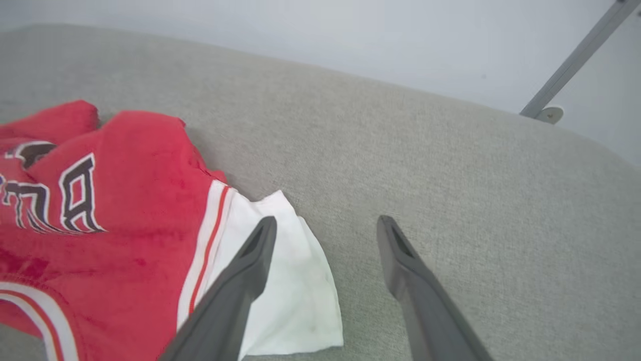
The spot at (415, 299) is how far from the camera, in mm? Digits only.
69
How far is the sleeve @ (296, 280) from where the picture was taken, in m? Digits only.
0.20
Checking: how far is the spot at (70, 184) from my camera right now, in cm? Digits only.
18
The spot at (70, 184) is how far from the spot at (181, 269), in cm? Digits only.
10
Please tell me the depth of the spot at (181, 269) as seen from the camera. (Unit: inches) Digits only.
8
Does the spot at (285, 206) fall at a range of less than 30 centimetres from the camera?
Yes
